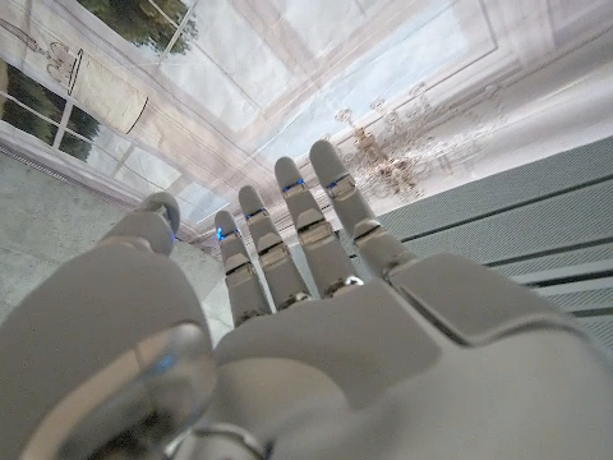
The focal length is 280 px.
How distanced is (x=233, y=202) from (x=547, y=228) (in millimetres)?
1088

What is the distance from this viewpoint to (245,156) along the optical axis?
1.900 feet

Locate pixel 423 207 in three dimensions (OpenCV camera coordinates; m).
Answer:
(0.532, -0.093, 1.419)

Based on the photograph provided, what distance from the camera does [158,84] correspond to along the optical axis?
452 millimetres

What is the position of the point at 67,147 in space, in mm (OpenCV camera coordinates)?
(-539, -171, 573)

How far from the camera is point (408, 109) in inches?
19.19

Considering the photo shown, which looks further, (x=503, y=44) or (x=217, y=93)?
(x=217, y=93)

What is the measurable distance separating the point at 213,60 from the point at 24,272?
2.160 feet

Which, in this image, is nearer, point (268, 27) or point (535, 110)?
point (268, 27)

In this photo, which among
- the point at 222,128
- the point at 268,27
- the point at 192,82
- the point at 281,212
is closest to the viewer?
the point at 268,27

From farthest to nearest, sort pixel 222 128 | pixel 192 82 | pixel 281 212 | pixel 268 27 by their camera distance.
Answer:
pixel 281 212 > pixel 222 128 > pixel 192 82 > pixel 268 27

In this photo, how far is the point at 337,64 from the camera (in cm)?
42.2

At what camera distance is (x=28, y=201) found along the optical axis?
0.640m

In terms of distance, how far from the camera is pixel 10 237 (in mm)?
595

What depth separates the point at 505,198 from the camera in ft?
3.998

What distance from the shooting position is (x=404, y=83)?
450 millimetres

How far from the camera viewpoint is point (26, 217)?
627 millimetres

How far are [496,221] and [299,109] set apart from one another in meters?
1.045

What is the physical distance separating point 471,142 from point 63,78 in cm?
70.8

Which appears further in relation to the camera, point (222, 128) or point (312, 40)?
point (222, 128)

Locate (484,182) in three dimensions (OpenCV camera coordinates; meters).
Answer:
(0.715, -0.178, 1.284)

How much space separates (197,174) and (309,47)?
1.186ft

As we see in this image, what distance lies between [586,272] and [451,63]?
0.955 meters
